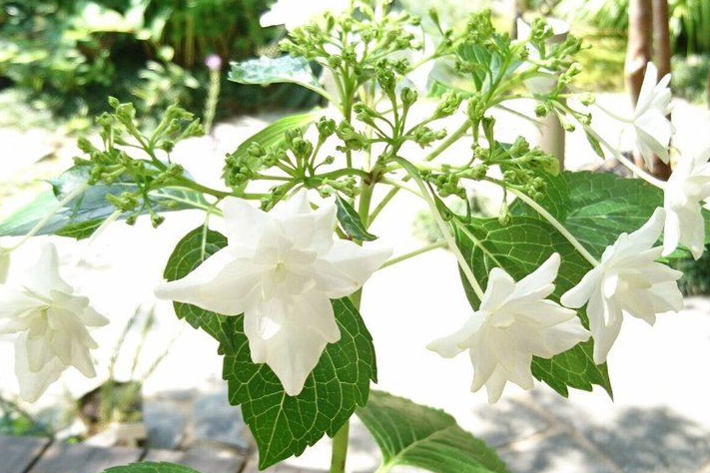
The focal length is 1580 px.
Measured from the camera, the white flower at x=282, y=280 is 45.6 centimetres away.
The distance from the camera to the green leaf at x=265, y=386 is 51.6 centimetres.
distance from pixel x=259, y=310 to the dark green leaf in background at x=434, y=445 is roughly 26.9 centimetres
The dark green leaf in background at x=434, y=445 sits 71.2 centimetres from the camera.
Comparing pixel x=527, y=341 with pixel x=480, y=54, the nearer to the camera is pixel x=527, y=341.
